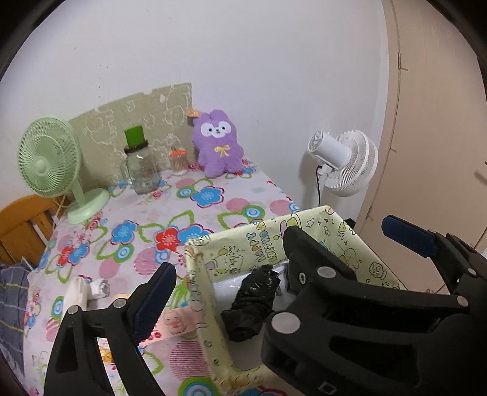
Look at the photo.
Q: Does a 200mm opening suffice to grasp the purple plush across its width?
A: yes
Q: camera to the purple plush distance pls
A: Roughly 496mm.
